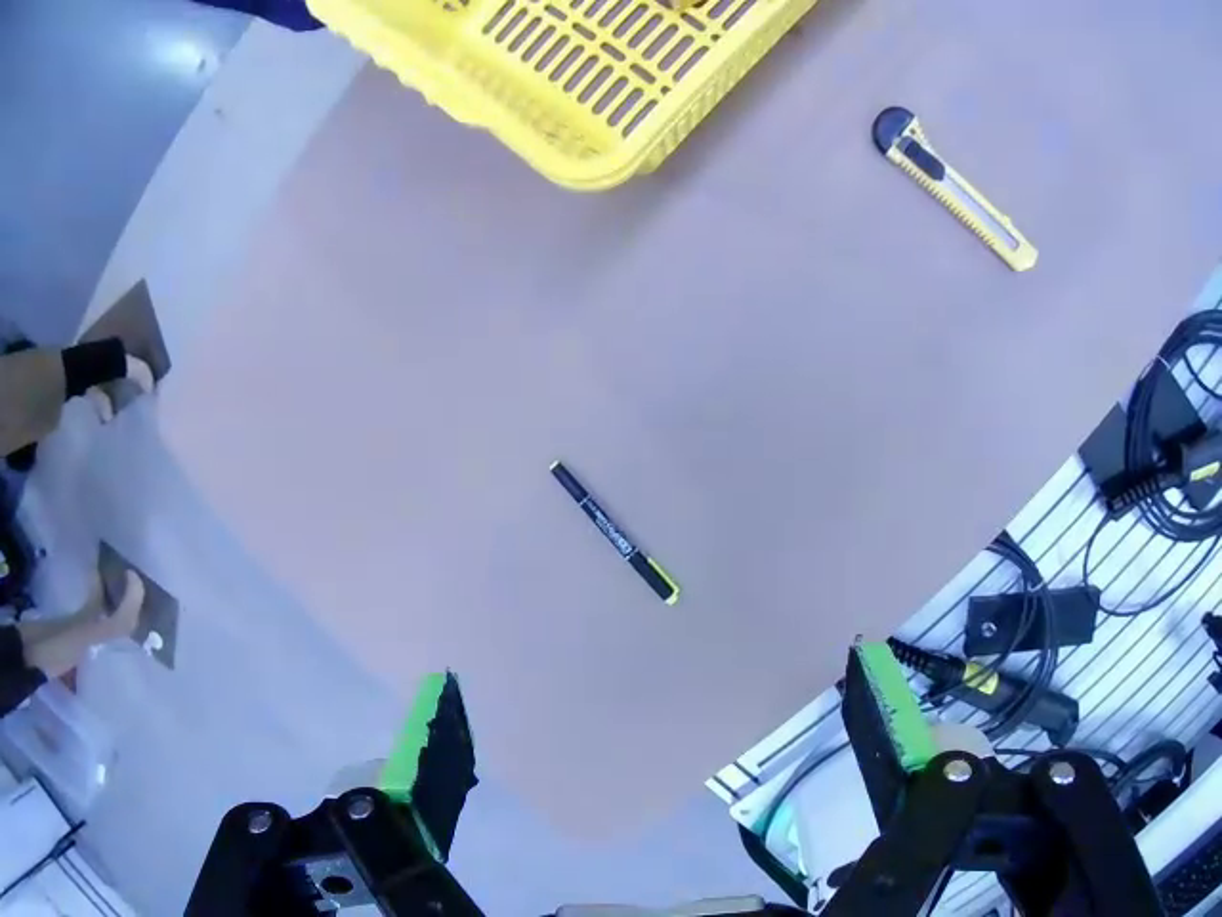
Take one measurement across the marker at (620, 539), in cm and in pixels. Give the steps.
True size ≈ 13.4 cm
Edges: (551, 466), (677, 600)
Size in pixels = √((677 − 551)² + (600 − 466)²) = 184 px
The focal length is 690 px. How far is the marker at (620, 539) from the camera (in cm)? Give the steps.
Distance = focal length × true size / size in pixels = 690 × 13.4 / 184 = 50.2 cm
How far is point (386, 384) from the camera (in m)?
0.511
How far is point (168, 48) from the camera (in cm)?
141.2
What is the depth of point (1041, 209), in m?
0.395
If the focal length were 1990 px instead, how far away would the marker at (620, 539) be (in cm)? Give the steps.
Distance = focal length × true size / size in pixels = 1990 × 13.4 / 184 = 144.9 cm
